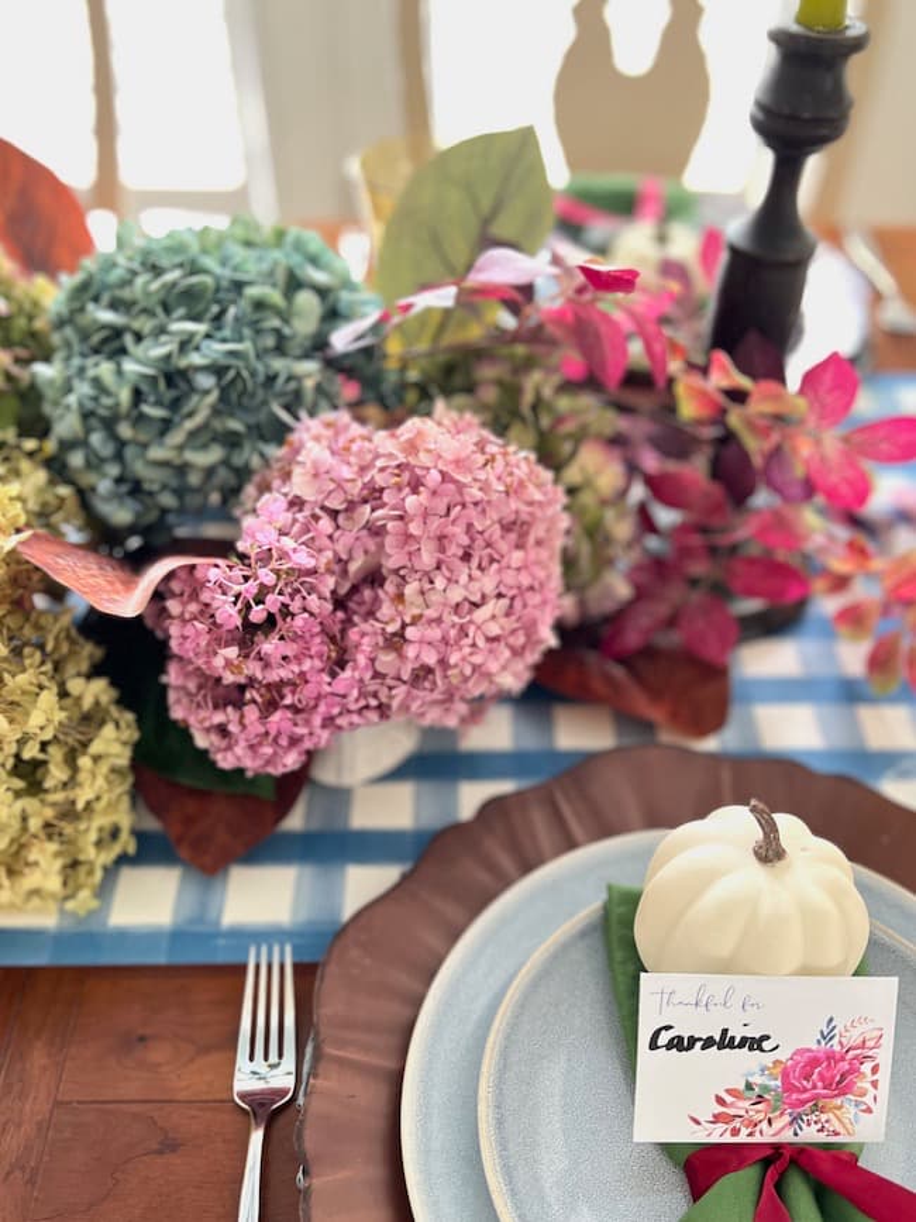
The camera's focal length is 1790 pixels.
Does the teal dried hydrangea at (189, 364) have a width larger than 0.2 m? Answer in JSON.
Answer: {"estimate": false}
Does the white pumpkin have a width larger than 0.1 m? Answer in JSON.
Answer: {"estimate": false}
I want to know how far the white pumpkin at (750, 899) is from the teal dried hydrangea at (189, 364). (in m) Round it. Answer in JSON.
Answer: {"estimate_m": 0.34}
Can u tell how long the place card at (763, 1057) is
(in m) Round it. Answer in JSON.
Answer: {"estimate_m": 0.10}
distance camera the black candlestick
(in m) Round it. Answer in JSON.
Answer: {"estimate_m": 0.87}
